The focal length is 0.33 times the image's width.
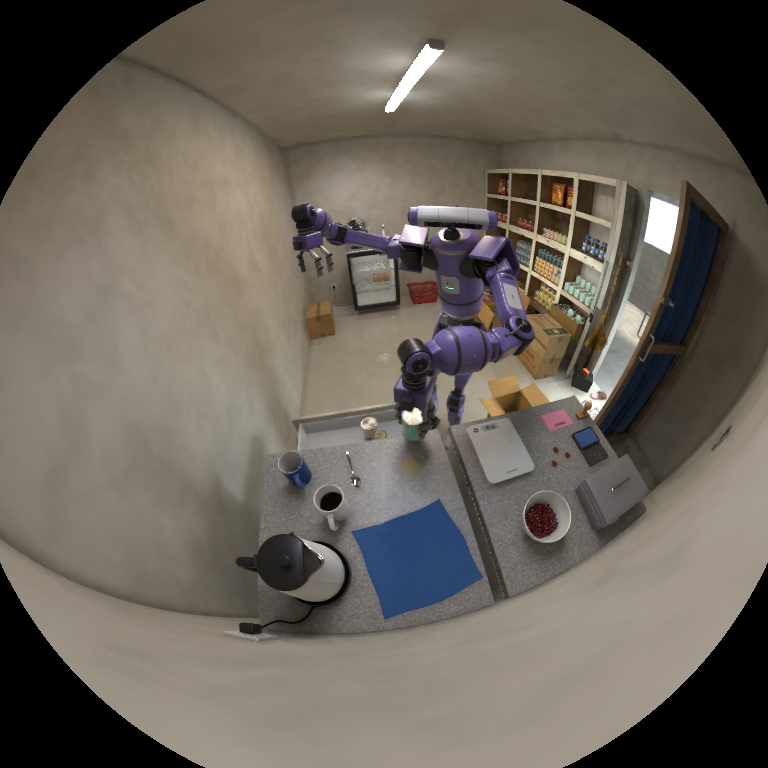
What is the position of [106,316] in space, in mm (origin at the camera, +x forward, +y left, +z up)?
(345, 691, 168)

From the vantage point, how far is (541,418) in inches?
32.17

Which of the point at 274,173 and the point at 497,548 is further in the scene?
the point at 274,173

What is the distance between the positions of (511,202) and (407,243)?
2534mm

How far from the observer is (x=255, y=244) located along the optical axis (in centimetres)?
141.8

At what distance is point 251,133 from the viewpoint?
1081 mm

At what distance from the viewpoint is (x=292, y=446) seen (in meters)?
1.762

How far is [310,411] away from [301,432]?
3.317 feet

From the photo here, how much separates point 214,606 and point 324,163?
12.701ft

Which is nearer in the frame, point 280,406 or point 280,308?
point 280,406

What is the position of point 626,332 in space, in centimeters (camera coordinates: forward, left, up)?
(297.3, -425.3, 90.3)

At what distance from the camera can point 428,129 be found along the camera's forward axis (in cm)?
186.5

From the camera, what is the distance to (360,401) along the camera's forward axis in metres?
2.164

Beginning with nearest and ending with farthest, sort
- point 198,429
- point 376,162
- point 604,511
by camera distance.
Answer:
point 604,511 → point 198,429 → point 376,162

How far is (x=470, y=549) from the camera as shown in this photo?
537 millimetres

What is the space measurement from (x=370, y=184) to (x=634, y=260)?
3003mm

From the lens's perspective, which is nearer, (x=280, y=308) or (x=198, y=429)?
(x=198, y=429)

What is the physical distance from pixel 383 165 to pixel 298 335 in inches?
94.61

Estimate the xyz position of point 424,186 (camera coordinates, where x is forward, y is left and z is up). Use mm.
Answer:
(2619, -530, 2587)

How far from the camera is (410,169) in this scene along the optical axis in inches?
96.11

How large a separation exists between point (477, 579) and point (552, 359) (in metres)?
2.170

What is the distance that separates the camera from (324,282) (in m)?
3.373

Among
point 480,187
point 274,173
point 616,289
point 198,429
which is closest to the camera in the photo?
point 198,429
